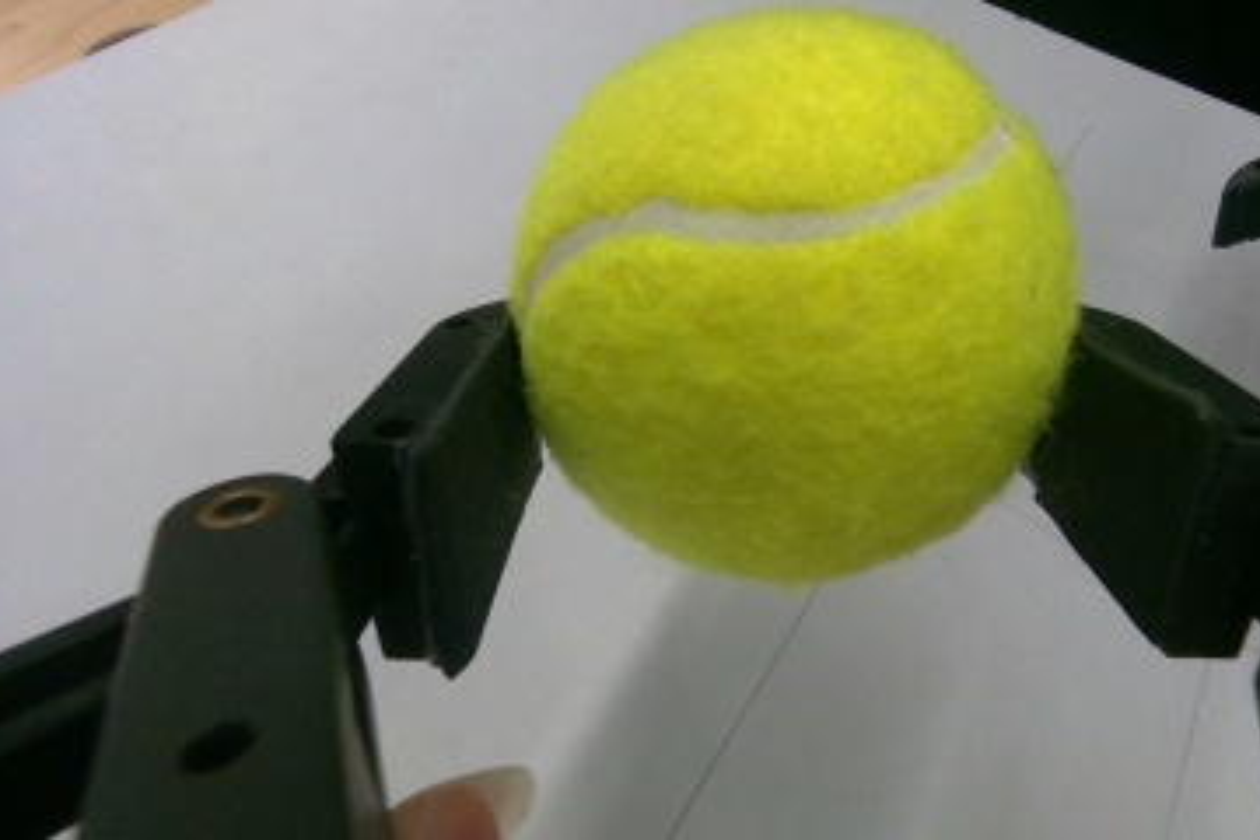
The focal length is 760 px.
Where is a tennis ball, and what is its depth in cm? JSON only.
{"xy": [796, 288], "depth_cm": 5.9}
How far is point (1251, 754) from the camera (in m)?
0.180
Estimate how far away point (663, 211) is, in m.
0.062
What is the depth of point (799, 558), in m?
0.073
